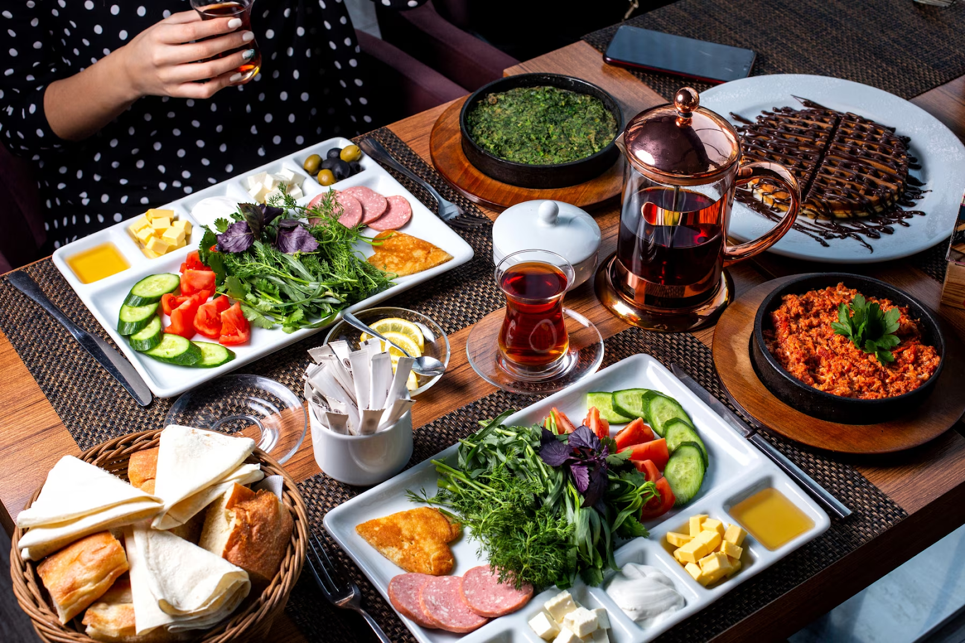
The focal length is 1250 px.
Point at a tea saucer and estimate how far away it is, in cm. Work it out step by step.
Pixel: (564, 375)
Endpoints: (466, 356), (602, 354)
Size in the image = sqrt((602 - 466)**2 + (356 - 354)**2) = 136 px
Actual size ~ 11.6 cm
Depth = focal length * actual size / size in the image = 1250 * 11.6 / 136 = 106.6 cm
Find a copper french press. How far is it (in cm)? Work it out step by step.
Pixel: (683, 218)
Endpoints: (659, 329), (696, 91)
Size in the image = sqrt((696 - 659)**2 + (329 - 91)**2) = 241 px
Actual size ~ 20.2 cm
Depth = focal length * actual size / size in the image = 1250 * 20.2 / 241 = 104.8 cm
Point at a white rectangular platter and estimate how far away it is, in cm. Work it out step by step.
Pixel: (262, 337)
Endpoints: (91, 308), (432, 213)
Size in the image = sqrt((432 - 91)**2 + (308 - 213)**2) = 354 px
Actual size ~ 31.4 cm
Depth = focal length * actual size / size in the image = 1250 * 31.4 / 354 = 110.9 cm
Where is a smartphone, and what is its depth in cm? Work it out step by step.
Pixel: (678, 56)
Endpoints: (611, 44), (752, 65)
Size in the image = sqrt((752 - 611)**2 + (65 - 44)**2) = 143 px
Actual size ~ 15.6 cm
Depth = focal length * actual size / size in the image = 1250 * 15.6 / 143 = 136.4 cm
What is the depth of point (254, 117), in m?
1.374
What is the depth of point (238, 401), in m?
1.032
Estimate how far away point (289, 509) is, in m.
0.859
